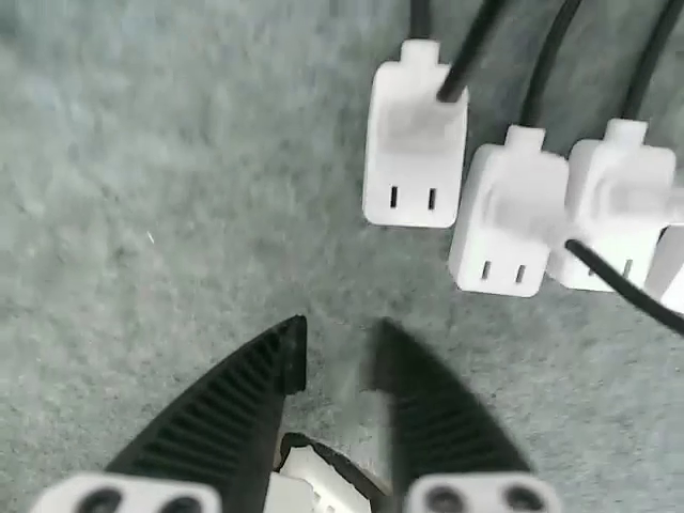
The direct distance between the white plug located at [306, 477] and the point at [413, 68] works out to 7.0 in.
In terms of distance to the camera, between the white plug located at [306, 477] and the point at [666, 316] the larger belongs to the white plug located at [306, 477].
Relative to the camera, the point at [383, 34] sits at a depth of 6.1 in.
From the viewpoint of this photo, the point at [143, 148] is 6.7 in away.
